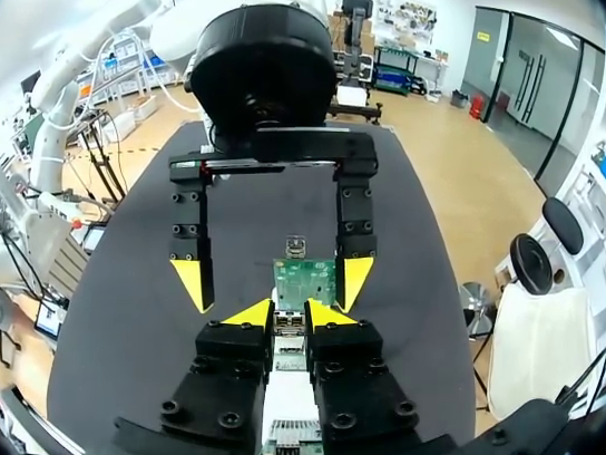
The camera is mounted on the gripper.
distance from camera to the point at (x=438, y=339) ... 27.0 cm.
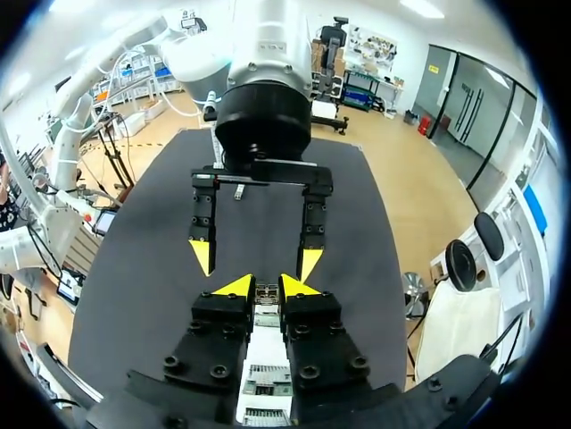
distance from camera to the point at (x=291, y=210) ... 40.2 cm.
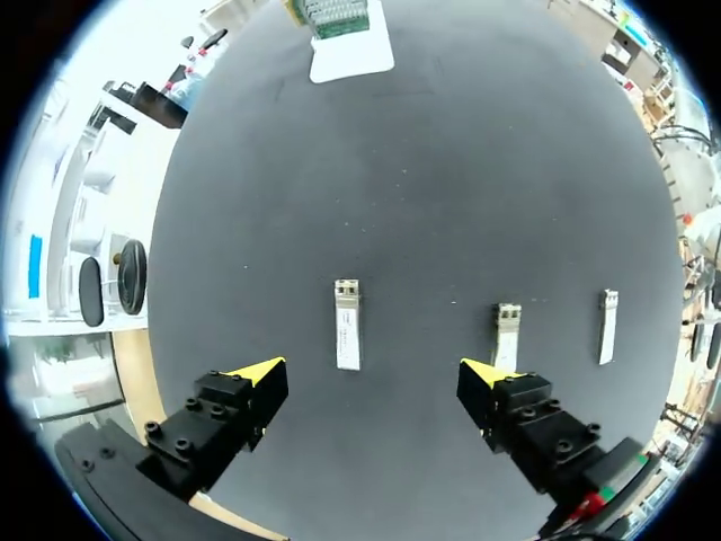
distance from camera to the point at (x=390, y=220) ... 14.7 cm.
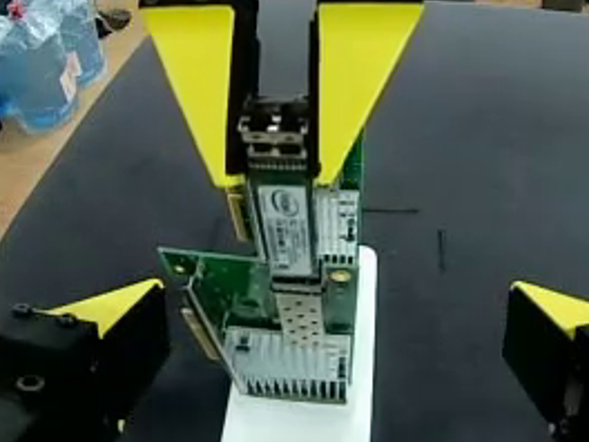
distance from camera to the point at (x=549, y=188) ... 34.6 cm.
